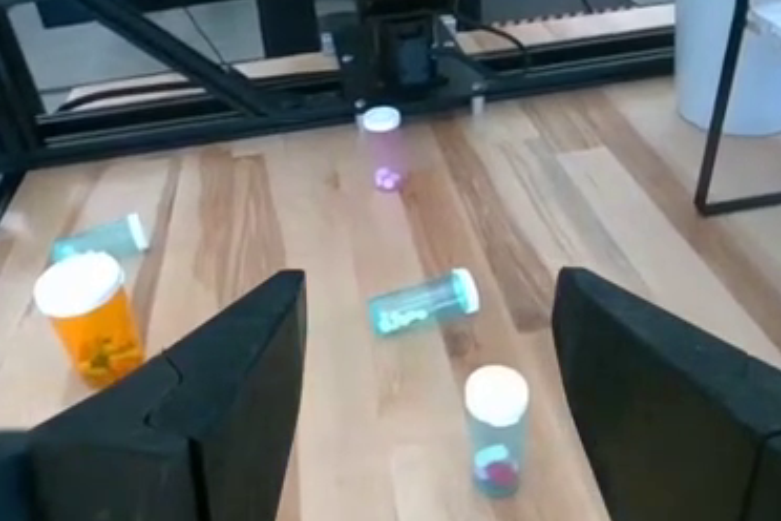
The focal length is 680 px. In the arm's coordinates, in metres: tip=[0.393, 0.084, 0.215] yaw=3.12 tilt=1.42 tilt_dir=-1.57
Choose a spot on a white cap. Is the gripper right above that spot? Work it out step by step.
White cap: pixel (494, 387)
Going straight down, the gripper lands: below the image
Offset right in the image ≈ 0.021 m
Offset up in the image ≈ 0.124 m
Image right, in the arm's axes = (cos(yaw), sin(yaw)) = (cos(3.12), sin(3.12)) = (-1.000, 0.022)
Image up, in the arm's axes = (-sin(yaw), cos(yaw)) = (-0.022, -1.000)
Move = offset right × image right + offset up × image up = 0.021 × (-1.000, 0.022) + 0.124 × (-0.022, -1.000) = (-0.024, -0.124) m
Goal = tip + move = (0.393, 0.084) + (-0.024, -0.124) = (0.369, -0.040) m
Distance to move = √((-0.024)² + (-0.124)²) = 0.126 m
Lined up (within 0.02 m)? 0.126 ≥ 0.02, so no
